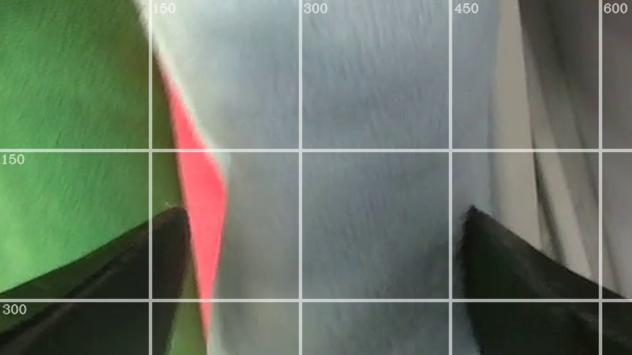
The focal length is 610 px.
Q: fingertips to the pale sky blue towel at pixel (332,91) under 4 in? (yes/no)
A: Yes.
